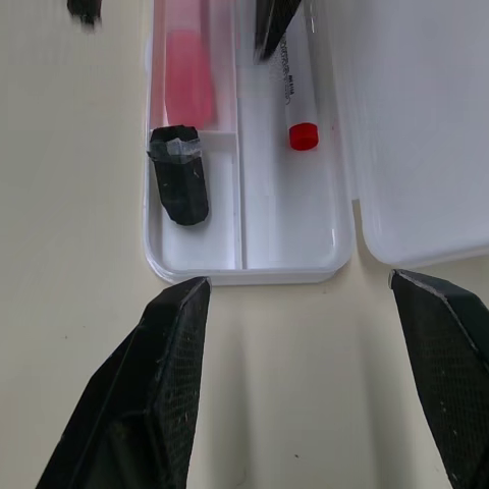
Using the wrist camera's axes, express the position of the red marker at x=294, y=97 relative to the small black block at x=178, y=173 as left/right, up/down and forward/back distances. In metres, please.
right 0.05, up 0.04 and forward 0.03
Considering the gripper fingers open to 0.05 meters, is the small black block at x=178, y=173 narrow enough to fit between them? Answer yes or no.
yes
